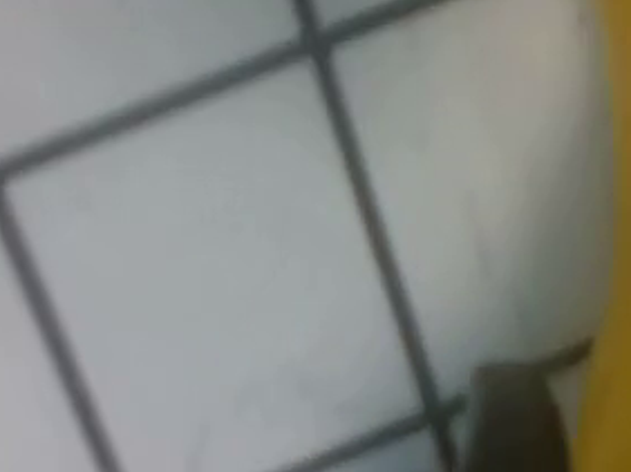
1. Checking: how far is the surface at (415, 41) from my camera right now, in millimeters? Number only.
164
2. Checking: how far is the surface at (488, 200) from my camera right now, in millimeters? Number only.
170
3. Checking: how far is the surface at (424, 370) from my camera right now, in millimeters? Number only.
174
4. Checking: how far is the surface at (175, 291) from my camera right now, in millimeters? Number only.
166
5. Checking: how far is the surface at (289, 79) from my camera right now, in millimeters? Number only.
162
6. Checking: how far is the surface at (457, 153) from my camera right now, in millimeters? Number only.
168
